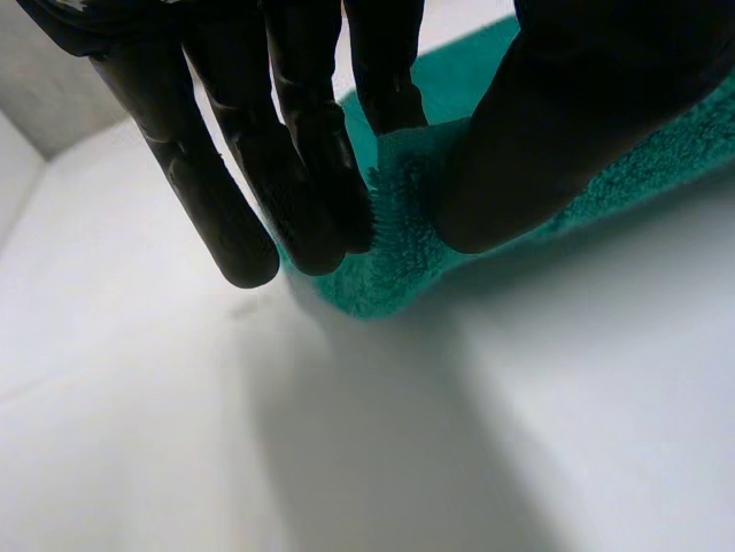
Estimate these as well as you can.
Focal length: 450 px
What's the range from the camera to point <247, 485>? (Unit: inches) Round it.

The camera is 8 inches from point <247, 485>.

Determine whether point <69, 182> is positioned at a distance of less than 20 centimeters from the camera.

no

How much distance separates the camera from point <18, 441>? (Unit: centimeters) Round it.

27 centimeters.

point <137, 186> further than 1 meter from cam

no

